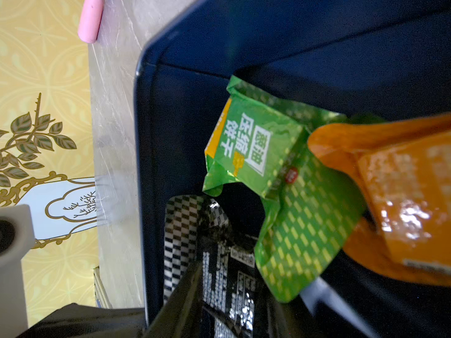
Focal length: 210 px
Q1. How far away from the viewer does the black cookie packet at (226,282) sit (inches)? No need to be exact.
A1. 4 inches

